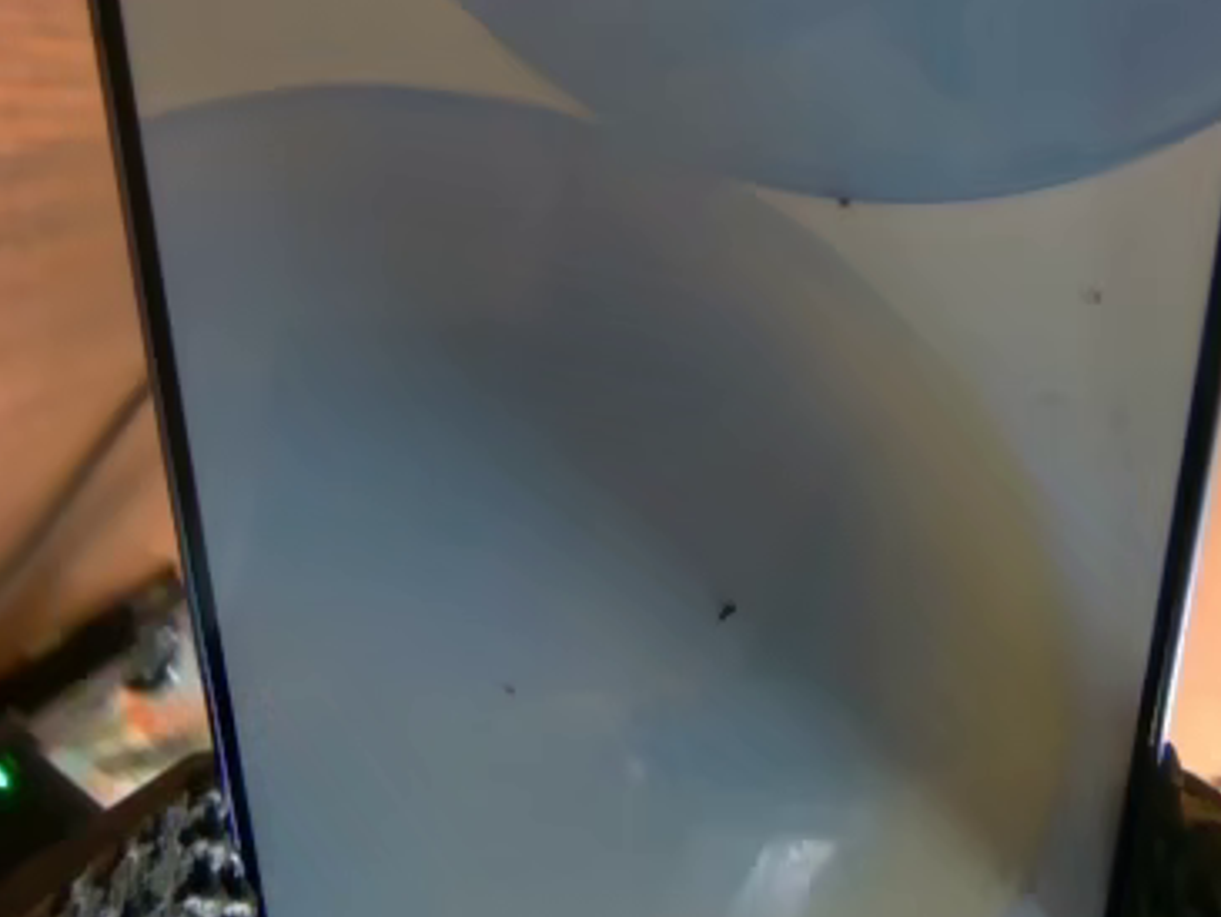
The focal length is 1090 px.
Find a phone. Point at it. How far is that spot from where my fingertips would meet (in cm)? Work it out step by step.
Where the fingertips would meet: pixel (694, 811), depth: about 9.5 cm
Phone: pixel (690, 145), depth: about 7.0 cm
Ahead = object depth - fingertip depth = 7.0 - 9.5 = -2.5 cm
Right of the fingertips: about 0.0 cm
Down from the fingertips: about -5.2 cm
Straight-line distance = sqrt(ahead^2 + right^2 + down^2) = sqrt((-2.5)^2 + 0.0^2 + (-5.2)^2) = 5.8 cm
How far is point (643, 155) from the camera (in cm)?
7.1
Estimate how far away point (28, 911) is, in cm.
6.5
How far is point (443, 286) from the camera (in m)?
0.074
